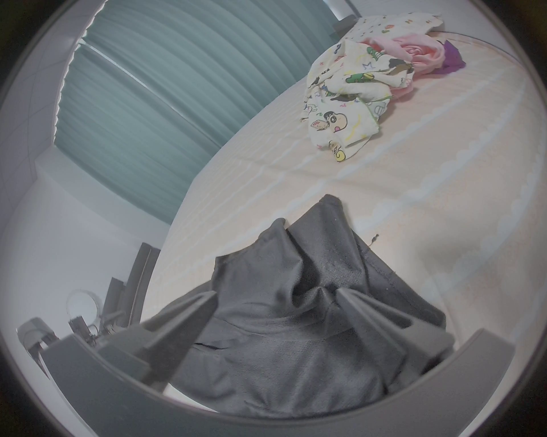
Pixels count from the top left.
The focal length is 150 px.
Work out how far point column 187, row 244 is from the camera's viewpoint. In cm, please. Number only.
42.8
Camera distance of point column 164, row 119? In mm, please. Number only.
1130
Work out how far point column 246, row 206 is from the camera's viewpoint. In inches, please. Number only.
11.3
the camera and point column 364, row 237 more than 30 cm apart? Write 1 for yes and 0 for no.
0
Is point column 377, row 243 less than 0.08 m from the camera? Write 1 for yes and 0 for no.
0
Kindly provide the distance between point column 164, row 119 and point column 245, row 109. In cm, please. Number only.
86.7
